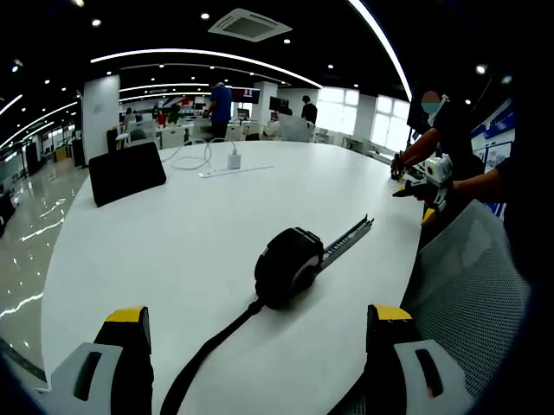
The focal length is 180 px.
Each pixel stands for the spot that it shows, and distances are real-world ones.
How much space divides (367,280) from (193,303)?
25.1cm

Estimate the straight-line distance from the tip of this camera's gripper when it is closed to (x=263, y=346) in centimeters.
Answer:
8.7

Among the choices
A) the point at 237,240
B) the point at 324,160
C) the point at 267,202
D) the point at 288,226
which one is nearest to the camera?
the point at 237,240

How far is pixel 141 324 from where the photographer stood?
0.209 ft

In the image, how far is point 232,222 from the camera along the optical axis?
1.121 feet

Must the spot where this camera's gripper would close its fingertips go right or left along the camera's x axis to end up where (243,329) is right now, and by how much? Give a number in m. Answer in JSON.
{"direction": "left", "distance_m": 0.030}

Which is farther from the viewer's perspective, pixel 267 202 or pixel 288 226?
pixel 267 202

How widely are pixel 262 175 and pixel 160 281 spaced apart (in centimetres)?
46.1

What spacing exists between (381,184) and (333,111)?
5917 millimetres

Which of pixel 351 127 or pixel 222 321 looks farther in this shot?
pixel 351 127

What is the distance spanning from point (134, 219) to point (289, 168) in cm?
55.7

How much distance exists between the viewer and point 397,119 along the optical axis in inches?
148.08

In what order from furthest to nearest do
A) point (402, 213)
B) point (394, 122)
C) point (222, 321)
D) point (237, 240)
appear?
point (394, 122)
point (402, 213)
point (237, 240)
point (222, 321)

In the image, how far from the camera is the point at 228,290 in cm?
21.5

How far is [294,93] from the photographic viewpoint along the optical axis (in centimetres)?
596.7

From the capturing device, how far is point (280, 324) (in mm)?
183

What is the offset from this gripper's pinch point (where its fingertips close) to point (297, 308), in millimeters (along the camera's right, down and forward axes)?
(32, 52, 89)

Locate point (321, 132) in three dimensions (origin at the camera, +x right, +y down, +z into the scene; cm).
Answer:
(177.8, -285.3, 548.7)

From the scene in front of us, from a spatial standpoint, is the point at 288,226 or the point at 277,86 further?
the point at 277,86

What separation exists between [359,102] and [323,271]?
243.94 inches

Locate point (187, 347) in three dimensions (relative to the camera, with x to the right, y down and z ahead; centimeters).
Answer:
(-8.4, 13.4, 14.3)

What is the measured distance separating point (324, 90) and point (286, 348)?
279.16 inches

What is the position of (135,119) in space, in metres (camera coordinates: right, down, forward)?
(-3.235, -2.402, 3.134)

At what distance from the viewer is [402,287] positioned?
23.1cm

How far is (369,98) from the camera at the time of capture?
13.399 feet

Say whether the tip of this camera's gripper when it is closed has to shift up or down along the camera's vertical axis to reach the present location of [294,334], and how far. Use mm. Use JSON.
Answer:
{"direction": "down", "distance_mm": 70}

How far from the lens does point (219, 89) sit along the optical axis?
2.540 m
